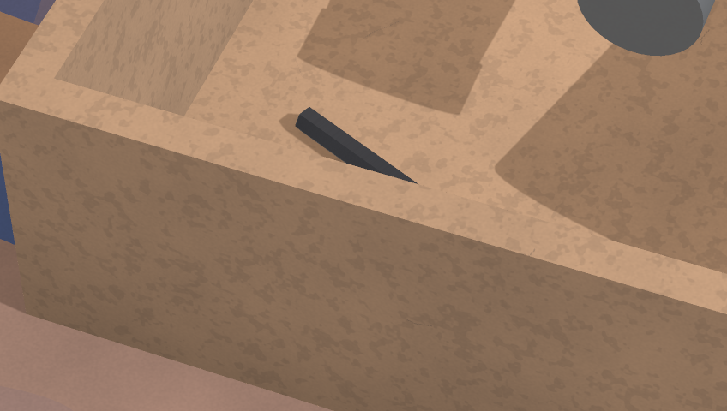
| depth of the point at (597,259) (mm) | 565 |
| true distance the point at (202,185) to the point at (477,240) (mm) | 63 |
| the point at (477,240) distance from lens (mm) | 569 |
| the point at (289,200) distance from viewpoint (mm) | 583 |
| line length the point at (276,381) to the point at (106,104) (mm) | 82 |
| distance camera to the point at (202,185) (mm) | 590 |
